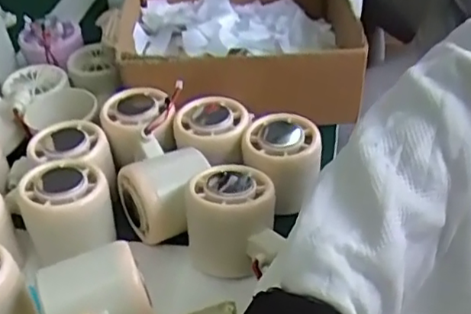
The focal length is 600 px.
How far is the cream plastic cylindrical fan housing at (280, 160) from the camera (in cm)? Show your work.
Endpoints: (281, 112), (282, 216)
Physical span: about 7.6 cm
Apparent span = sqrt((282 - 281)^2 + (216 - 112)^2) = 104 px
Distance from the camera = focal length * physical span / apparent span = 600 * 7.6 / 104 = 43.8 cm
